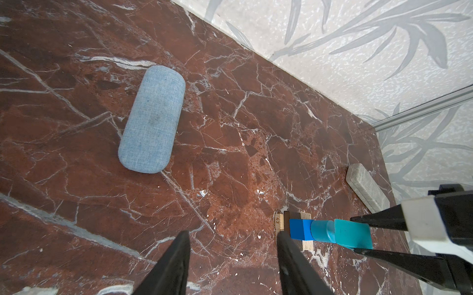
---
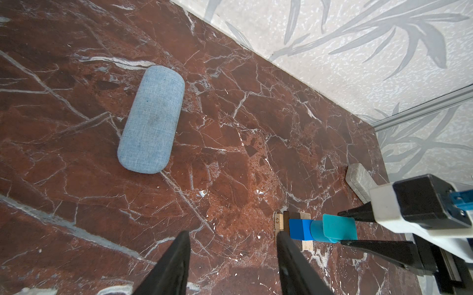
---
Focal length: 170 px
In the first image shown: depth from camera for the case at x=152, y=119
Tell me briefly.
0.221 m or so.
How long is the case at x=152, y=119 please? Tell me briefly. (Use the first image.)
Maybe 0.156 m.
